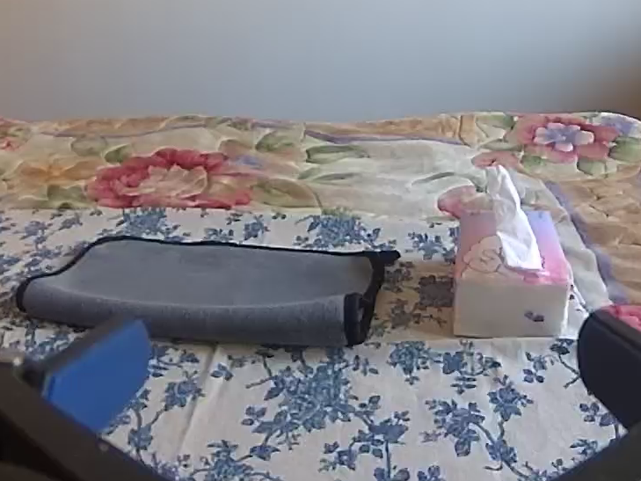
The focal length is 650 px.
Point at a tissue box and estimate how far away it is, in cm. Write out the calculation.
Position in the image: (501, 301)
Endpoints: (455, 274), (571, 274)
Span in pixels = 571 - 455 = 116 px
Actual span ≈ 9.1 cm
Distance = focal length * actual span / span in pixels = 650 * 9.1 / 116 = 51.0 cm
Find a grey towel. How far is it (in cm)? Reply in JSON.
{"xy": [188, 277], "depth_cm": 57.6}
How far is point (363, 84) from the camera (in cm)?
188.7
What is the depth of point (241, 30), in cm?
185.9
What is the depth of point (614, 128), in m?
1.086
